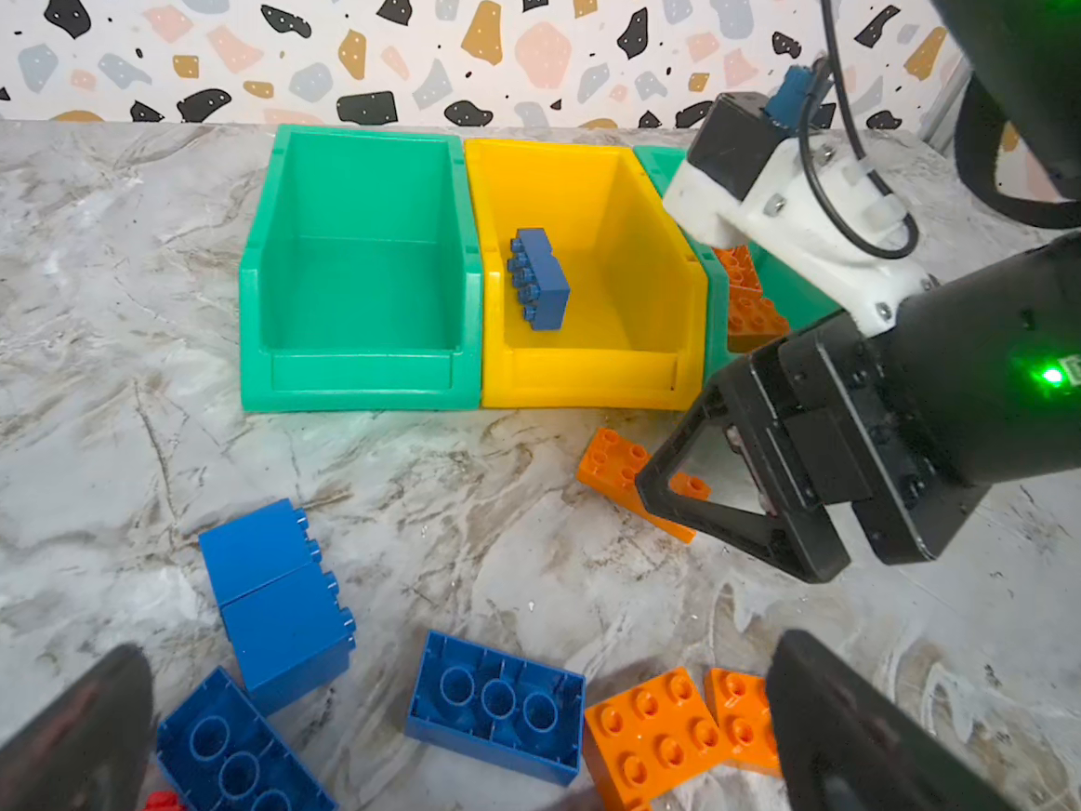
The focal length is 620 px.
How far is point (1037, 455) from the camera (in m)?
0.161
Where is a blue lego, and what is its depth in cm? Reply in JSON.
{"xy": [497, 706], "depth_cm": 23.6}
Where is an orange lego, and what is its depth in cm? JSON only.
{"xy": [658, 745], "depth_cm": 22.6}
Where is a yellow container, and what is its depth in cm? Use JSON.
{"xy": [621, 353], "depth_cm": 33.2}
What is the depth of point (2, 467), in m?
0.293
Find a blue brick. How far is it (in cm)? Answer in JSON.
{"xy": [286, 625], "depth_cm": 23.0}
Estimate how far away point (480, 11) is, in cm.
57.1
